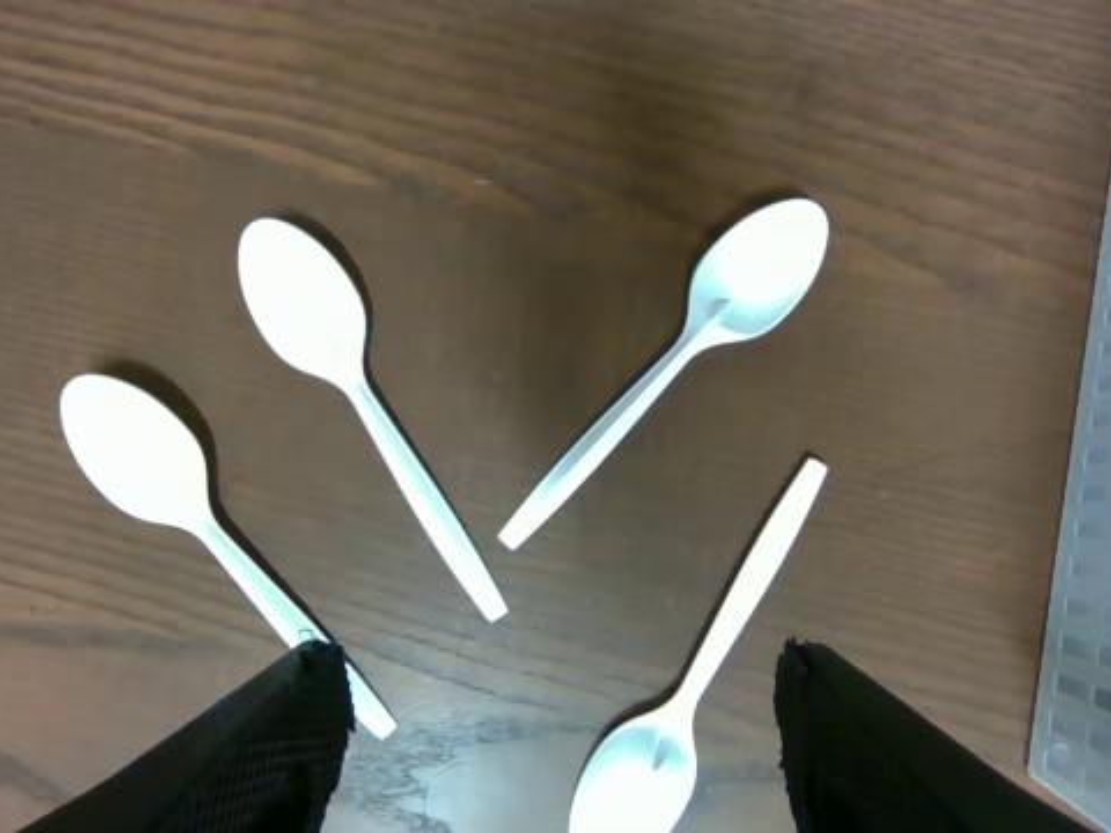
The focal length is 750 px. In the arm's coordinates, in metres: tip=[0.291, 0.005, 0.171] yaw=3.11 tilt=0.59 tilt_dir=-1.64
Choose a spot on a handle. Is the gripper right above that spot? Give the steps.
Handle: at (422, 494)
Going straight down, the gripper lands at: (540, 576)
Offset right in the picture: about -0.043 m
Offset up in the picture: about 0.029 m
Picture right, in the arm's axes = (cos(yaw), sin(yaw)) = (cos(3.11), sin(3.11)) = (-1.000, 0.032)
Picture up, in the arm's axes = (-sin(yaw), cos(yaw)) = (-0.032, -1.000)
Move = offset right * picture right + offset up * picture up = -0.043 * (-1.000, 0.032) + 0.029 * (-0.032, -1.000) = (0.042, -0.030) m
Target = tip + move = (0.291, 0.005) + (0.042, -0.030) = (0.333, -0.025) m
Length of the move = sqrt(0.042^2 + (-0.030)^2) = 0.052 m
Lined up (within 0.02 m)? 0.052 >= 0.02, so no
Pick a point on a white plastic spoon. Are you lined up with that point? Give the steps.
White plastic spoon: at (762, 262)
Going straight down, the gripper lands at: (540, 576)
Offset right in the picture: about 0.081 m
Offset up in the picture: about 0.115 m
Picture right, in the arm's axes = (cos(yaw), sin(yaw)) = (cos(3.11), sin(3.11)) = (-1.000, 0.032)
Picture up, in the arm's axes = (-sin(yaw), cos(yaw)) = (-0.032, -1.000)
Move = offset right * picture right + offset up * picture up = 0.081 * (-1.000, 0.032) + 0.115 * (-0.032, -1.000) = (-0.085, -0.112) m
Target = tip + move = (0.291, 0.005) + (-0.085, -0.112) = (0.206, -0.107) m
Length of the move = sqrt((-0.085)^2 + (-0.112)^2) = 0.141 m
Lined up (within 0.02 m)? 0.141 >= 0.02, so no
